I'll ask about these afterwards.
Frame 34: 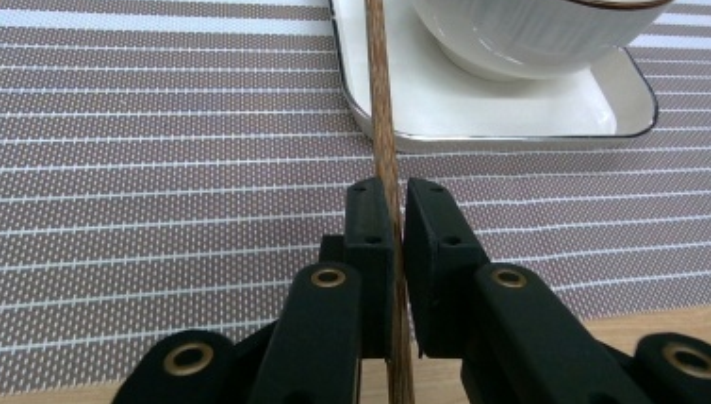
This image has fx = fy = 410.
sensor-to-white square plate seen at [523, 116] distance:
197 mm.
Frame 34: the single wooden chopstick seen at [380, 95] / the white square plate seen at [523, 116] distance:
102 mm.
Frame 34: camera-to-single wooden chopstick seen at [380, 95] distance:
126 mm.
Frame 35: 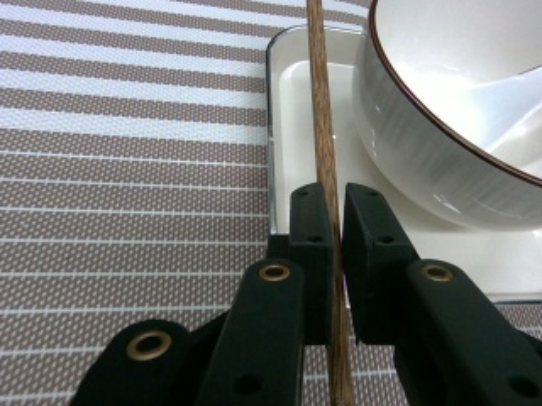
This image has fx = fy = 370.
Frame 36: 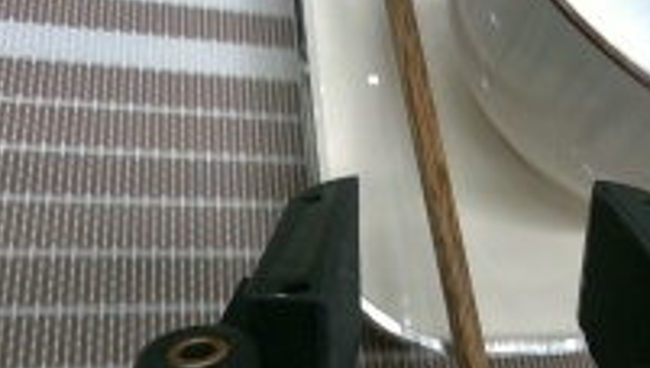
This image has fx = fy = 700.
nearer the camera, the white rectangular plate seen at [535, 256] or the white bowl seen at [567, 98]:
The white bowl.
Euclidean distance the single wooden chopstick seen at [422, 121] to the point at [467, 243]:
33 mm.
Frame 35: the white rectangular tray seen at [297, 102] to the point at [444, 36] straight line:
75 mm.
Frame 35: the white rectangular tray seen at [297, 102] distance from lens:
188 mm.
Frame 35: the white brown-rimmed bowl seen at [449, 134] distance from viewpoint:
102 mm.
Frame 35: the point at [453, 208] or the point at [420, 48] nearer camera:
The point at [453, 208].
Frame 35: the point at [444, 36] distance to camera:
161 mm.
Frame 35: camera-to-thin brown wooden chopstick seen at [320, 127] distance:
121 mm.
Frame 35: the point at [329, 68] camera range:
205 mm.
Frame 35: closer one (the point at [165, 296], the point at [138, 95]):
The point at [165, 296].
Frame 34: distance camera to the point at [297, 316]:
63 mm.
